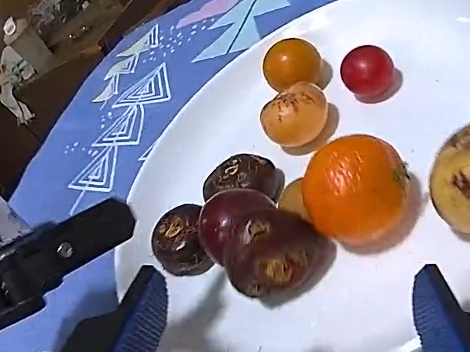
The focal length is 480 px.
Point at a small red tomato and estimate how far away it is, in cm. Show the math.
Pixel: (367, 70)
Opposite edges: (348, 53), (390, 91)
Span in the image = √((390 − 348)² + (91 − 53)²) = 57 px
Actual span ≈ 3.2 cm
Distance = focal length × actual span ÷ span in the image = 480 × 3.2 ÷ 57 = 26.9 cm
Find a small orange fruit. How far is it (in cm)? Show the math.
Pixel: (291, 63)
Opposite edges: (261, 68), (322, 59)
Span in the image = √((322 − 261)² + (68 − 59)²) = 62 px
Actual span ≈ 3.9 cm
Distance = focal length × actual span ÷ span in the image = 480 × 3.9 ÷ 62 = 30.2 cm
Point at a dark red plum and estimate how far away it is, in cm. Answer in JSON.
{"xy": [231, 217], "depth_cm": 21.0}
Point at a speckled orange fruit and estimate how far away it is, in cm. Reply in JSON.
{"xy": [293, 113], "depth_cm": 25.8}
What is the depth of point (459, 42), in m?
0.255
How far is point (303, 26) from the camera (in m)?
0.329
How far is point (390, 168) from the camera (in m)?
0.186
